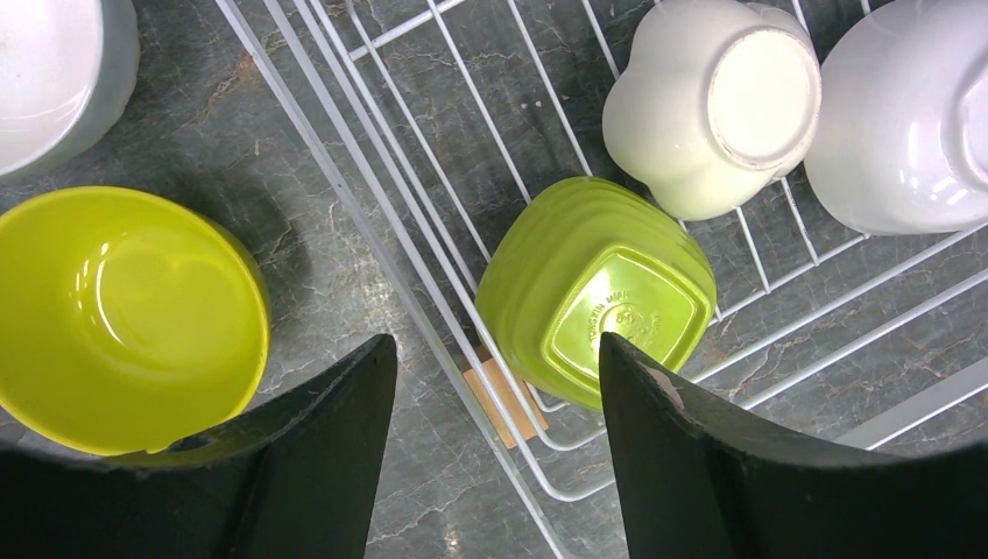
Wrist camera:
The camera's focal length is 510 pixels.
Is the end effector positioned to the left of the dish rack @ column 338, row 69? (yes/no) no
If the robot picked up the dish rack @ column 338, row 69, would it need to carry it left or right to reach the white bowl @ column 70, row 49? left
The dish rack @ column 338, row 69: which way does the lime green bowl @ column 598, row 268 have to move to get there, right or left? left
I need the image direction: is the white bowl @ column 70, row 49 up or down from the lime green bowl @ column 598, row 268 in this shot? up
